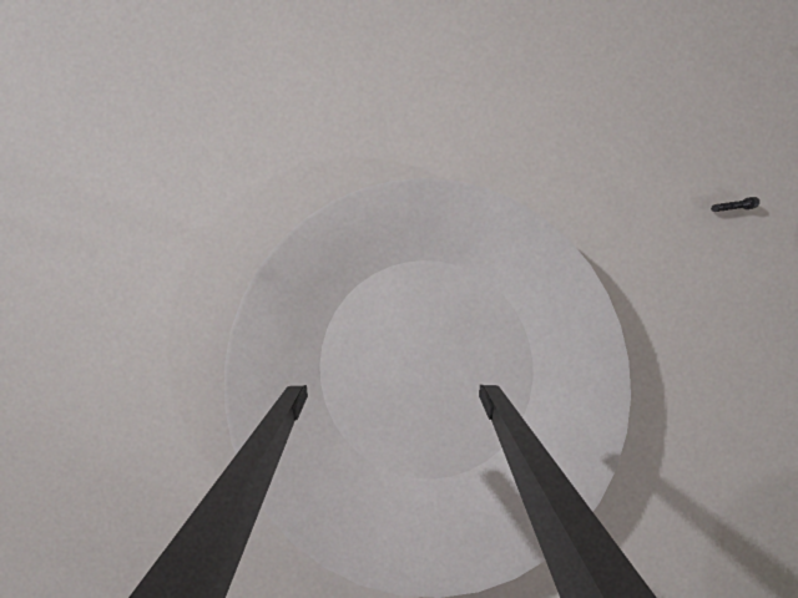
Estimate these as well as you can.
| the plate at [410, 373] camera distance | 0.209 m |
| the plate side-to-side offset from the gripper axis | 0.011 m to the right |
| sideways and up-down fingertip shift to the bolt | 0.259 m to the right; 0.079 m up |
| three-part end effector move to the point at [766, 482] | 0.246 m to the right; 0.096 m down; 0.034 m forward |
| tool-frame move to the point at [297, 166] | 0.072 m to the left; 0.107 m up; 0.134 m forward |
